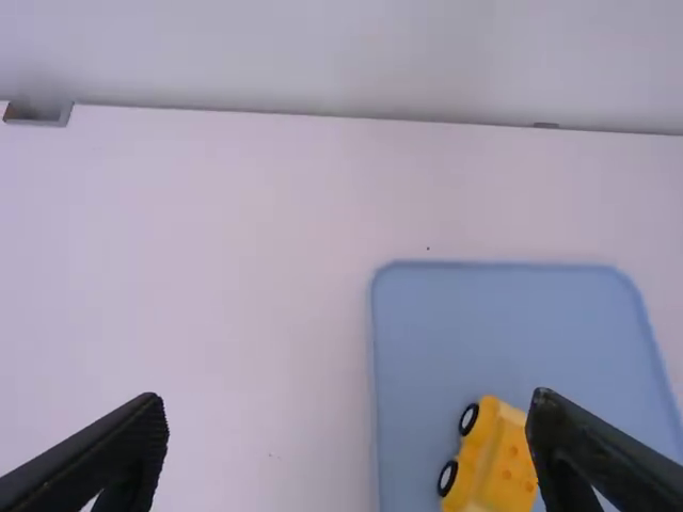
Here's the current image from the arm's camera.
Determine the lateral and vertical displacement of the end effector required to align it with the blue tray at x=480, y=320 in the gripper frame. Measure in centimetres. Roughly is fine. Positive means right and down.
[+13, +15]

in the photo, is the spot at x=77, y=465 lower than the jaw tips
yes

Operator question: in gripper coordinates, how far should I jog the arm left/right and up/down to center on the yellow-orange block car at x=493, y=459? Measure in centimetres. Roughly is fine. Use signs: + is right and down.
[+11, +18]

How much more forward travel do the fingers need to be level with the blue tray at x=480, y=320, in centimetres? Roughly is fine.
26

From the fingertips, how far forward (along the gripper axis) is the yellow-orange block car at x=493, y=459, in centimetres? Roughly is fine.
13

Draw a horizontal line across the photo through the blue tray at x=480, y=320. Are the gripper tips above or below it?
below

